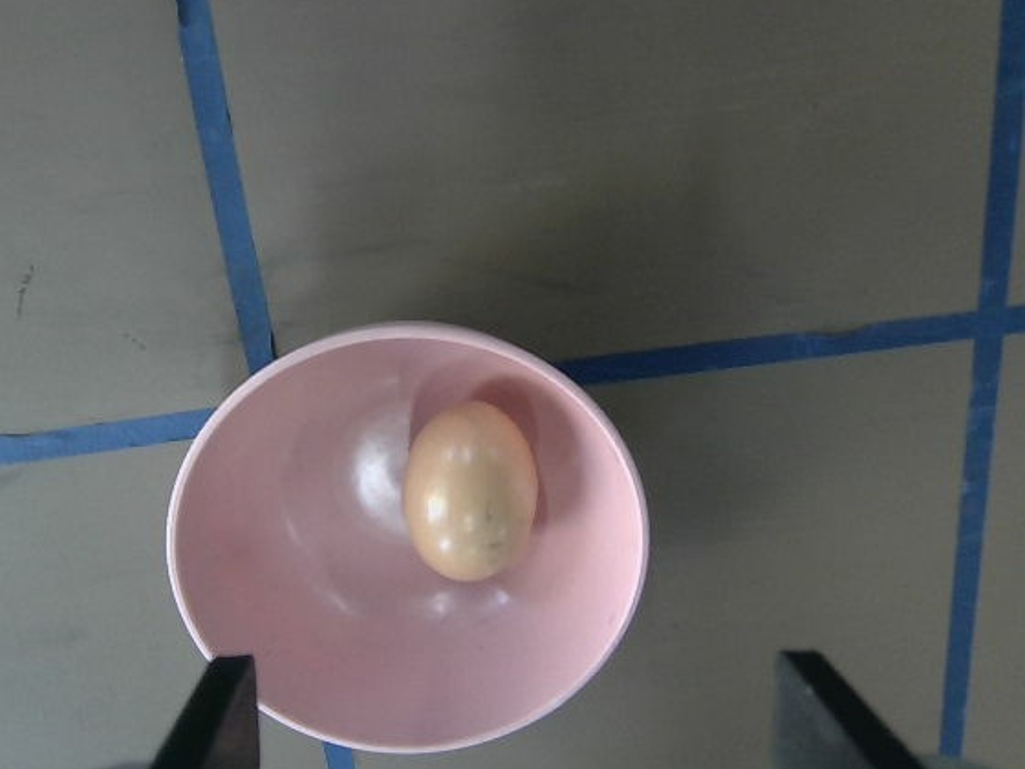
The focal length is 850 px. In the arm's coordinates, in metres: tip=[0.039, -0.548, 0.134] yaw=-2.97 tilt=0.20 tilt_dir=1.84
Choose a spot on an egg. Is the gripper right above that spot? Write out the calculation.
Egg: pixel (469, 482)
Where the gripper would land: (478, 462)
Error right in the picture ≈ -0.003 m
Error up in the picture ≈ -0.006 m
Picture right, in the arm's axes = (cos(yaw), sin(yaw)) = (cos(-2.97), sin(-2.97)) = (-0.985, -0.171)
Picture up, in the arm's axes = (-sin(yaw), cos(yaw)) = (0.171, -0.985)
Move = error right * picture right + error up * picture up = -0.003 * (-0.985, -0.171) + (-0.006) * (0.171, -0.985) = (0.002, 0.006) m
Target = tip + move = (0.039, -0.548) + (0.002, 0.006) = (0.041, -0.542) m
Distance to move = sqrt(0.002^2 + 0.006^2) = 0.006 m
Lined up (within 0.02 m)? 0.006 < 0.02, so yes
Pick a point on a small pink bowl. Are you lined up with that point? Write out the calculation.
Small pink bowl: pixel (385, 656)
Where the gripper would land: (478, 462)
Error right in the picture ≈ -0.030 m
Error up in the picture ≈ -0.068 m
Picture right, in the arm's axes = (cos(yaw), sin(yaw)) = (cos(-2.97), sin(-2.97)) = (-0.985, -0.171)
Picture up, in the arm's axes = (-sin(yaw), cos(yaw)) = (0.171, -0.985)
Move = error right * picture right + error up * picture up = -0.030 * (-0.985, -0.171) + (-0.068) * (0.171, -0.985) = (0.018, 0.072) m
Target = tip + move = (0.039, -0.548) + (0.018, 0.072) = (0.057, -0.476) m
Distance to move = sqrt(0.018^2 + 0.072^2) = 0.074 m
Lined up (within 0.02 m)? 0.074 >= 0.02, so no
